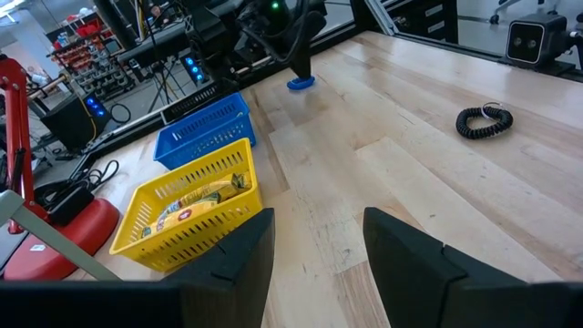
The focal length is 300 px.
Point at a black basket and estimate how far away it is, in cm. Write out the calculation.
Location: (217, 90)
Edges: (162, 118), (233, 82)
Size in the image = sqrt((233 - 162)**2 + (118 - 82)**2) = 80 px
Physical size ~ 17.2 cm
Distance = focal length * physical size / size in the image = 300 * 17.2 / 80 = 64.5 cm
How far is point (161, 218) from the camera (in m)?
0.31
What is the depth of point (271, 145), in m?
0.44
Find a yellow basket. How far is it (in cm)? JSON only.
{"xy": [170, 247], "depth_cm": 28.6}
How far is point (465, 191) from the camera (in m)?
0.25
